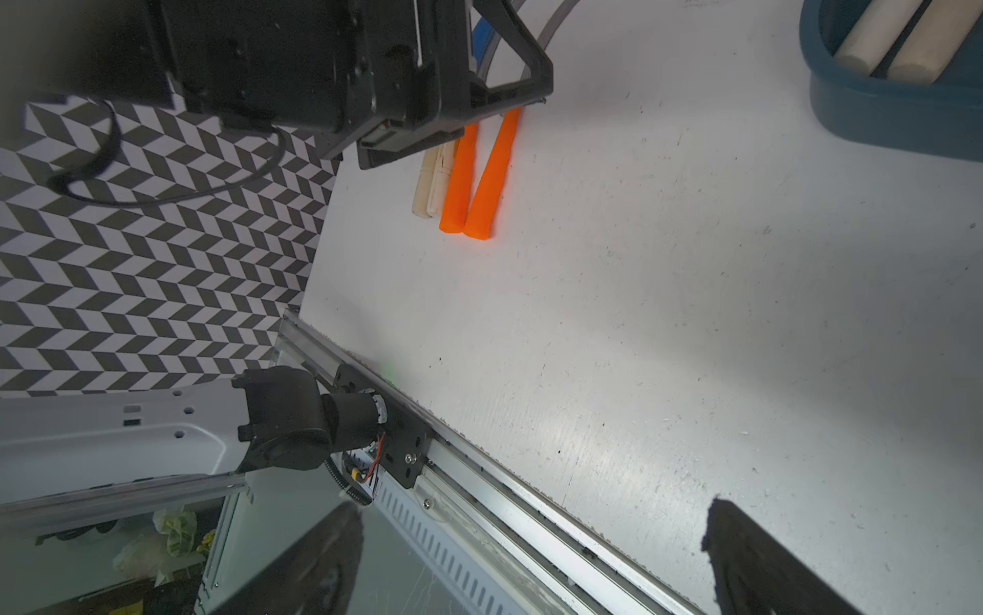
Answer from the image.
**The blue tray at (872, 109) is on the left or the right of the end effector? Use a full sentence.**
With respect to the fingers, the blue tray is located on the right.

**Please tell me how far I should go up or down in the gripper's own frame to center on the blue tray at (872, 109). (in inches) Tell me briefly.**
Shift 3.8 in up.

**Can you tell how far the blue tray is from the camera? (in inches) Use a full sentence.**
The camera sees the blue tray at a depth of 6.8 in.

